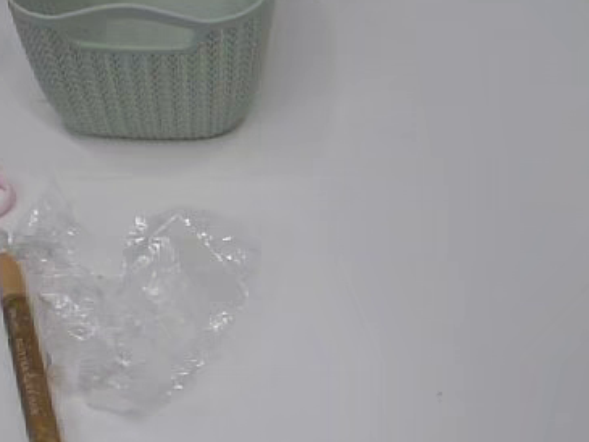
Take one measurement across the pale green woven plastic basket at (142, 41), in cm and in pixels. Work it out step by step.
Physical size: about 13.5 cm
Opposite edges: (25, 45), (265, 45)
Size in pixels = 265 - 25 = 240 px
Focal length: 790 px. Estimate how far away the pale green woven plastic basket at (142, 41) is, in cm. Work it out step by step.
Depth = focal length * physical size / size in pixels = 790 * 13.5 / 240 = 44.4 cm
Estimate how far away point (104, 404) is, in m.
0.386
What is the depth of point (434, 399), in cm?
38.3
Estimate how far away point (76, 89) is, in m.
0.463
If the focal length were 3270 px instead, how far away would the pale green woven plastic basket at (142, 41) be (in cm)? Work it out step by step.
Depth = focal length * physical size / size in pixels = 3270 * 13.5 / 240 = 183.9 cm
